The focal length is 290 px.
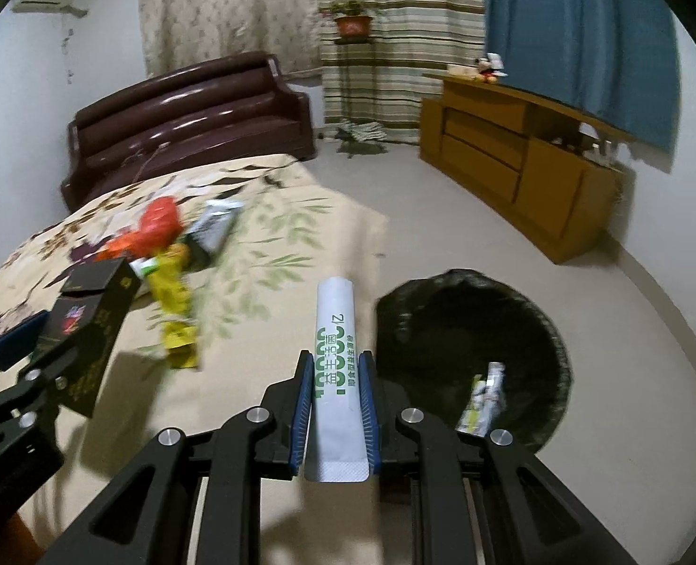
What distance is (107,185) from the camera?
1328 mm

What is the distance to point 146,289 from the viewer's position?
19.7 centimetres

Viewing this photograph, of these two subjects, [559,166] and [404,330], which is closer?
[404,330]

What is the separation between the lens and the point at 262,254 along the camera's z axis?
227 millimetres

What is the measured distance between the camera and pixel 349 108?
206.9 centimetres

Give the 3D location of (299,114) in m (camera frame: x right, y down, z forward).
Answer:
(-0.335, -1.206, 1.809)

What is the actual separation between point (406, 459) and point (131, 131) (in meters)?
2.579

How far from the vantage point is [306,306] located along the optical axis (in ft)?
0.606

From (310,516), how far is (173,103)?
8.421 ft

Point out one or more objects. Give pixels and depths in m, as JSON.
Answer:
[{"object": "dark foil pouch", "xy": [214, 225], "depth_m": 0.233}, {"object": "worktop", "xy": [261, 315], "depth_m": 0.180}, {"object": "black plastic bag", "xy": [516, 315], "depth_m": 0.319}, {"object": "crumpled yellow wrapper", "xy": [174, 296], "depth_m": 0.170}]

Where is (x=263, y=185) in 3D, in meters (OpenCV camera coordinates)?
(-0.113, -0.131, 0.364)

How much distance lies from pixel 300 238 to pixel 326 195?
8.8 centimetres

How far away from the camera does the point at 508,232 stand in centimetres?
127.6

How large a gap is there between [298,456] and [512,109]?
4.795ft

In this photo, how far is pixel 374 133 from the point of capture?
2023mm

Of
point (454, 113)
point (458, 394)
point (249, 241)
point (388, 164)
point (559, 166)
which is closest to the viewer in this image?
point (249, 241)

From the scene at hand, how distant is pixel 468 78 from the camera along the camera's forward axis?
4.241 ft

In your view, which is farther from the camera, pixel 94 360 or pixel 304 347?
pixel 304 347
